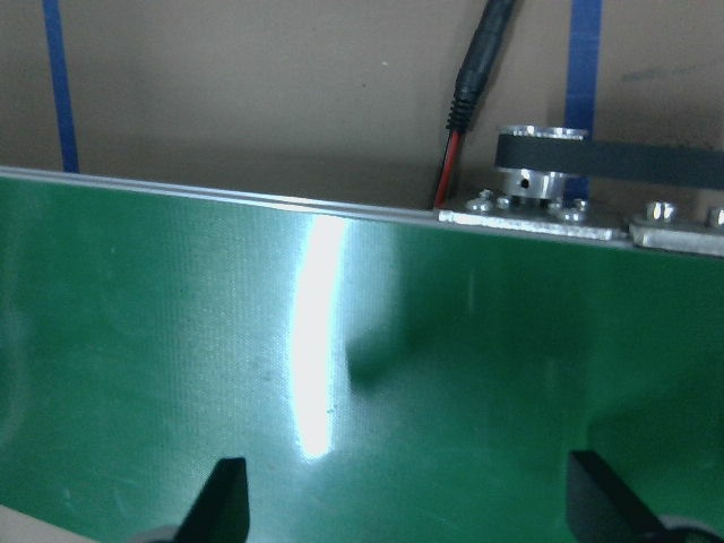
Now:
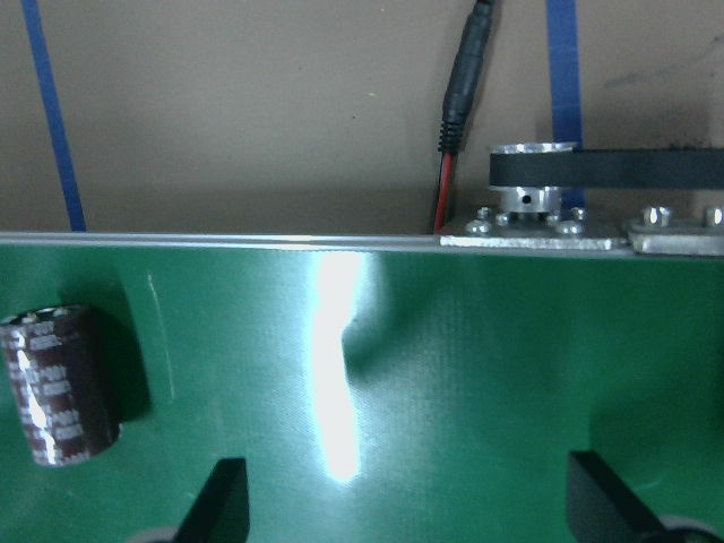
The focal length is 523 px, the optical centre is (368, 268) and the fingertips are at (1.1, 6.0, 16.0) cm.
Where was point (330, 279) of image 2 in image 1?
[323, 245]
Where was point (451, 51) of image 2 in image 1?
[471, 27]
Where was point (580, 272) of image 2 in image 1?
[578, 260]
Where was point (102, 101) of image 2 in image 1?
[108, 41]
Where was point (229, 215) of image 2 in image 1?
[226, 174]
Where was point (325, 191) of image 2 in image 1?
[326, 158]
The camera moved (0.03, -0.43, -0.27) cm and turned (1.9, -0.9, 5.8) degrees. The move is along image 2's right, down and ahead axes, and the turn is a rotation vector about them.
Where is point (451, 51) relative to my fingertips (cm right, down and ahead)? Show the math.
Match in image 1: (471, 27)
Lens distortion: small, but the parallax is too slight for a reliable depth
Estimated depth: about 20.4 cm
Right of the camera = (x - centre x) * depth / focal length = (451 - 368) * 20.4 / 523 = 3.2 cm
Down from the camera = (y - centre y) * depth / focal length = (51 - 268) * 20.4 / 523 = -8.5 cm
From the fingertips = (right, down, depth) - fingertips = (3.2, -8.5, 20.4) - (1.1, 6.0, 16.0) = (2.1, -14.5, 4.4) cm
Between the fingers? no
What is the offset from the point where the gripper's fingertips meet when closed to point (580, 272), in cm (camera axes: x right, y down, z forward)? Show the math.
Match in image 1: (578, 260)
Lens distortion: small
Without the rotation = (578, 260) rotated by (-1.9, 0.9, -5.8) degrees = (586, 256)
Disparity in y = 256 - 272 = -16 px
Pixels from centre = 256 - 268 = -12 px
Depth = (focal length * move down - pixels from centre * move ahead) / disparity = (523 * (-0.43) - (-12) * (-0.27)) / (-16) = (-224.89 - 3.24) / (-16) = -228.13 / (-16) = 14.3 cm
Right of the camera = (x - centre x) * depth / focal length = (580 - 368) * 14.3 / 523 = 5.8 cm
Down from the camera = (y - centre y) * depth / focal length = (272 - 268) * 14.3 / 523 = 0.1 cm
From the fingertips = (right, down, depth) - fingertips = (5.8, 0.1, 14.3) - (1.1, 6.0, 16.0) = (4.7, -5.9, -1.7) cm
Between the fingers? no
